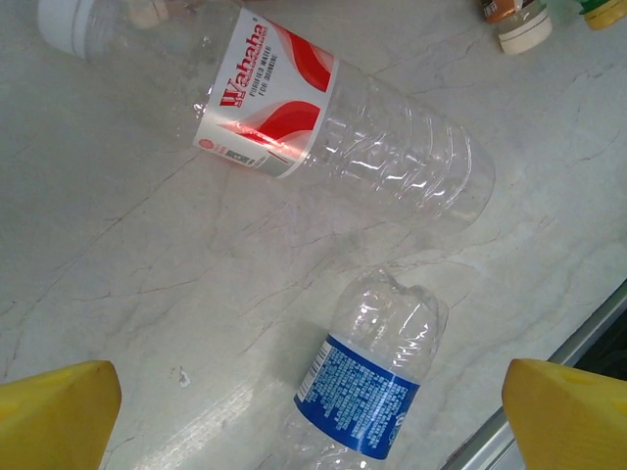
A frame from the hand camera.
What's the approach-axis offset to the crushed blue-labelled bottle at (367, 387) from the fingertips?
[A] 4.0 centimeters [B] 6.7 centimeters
B
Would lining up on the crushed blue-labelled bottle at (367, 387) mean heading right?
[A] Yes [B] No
A
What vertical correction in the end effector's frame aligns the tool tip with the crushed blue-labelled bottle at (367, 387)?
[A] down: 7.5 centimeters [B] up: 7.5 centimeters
A
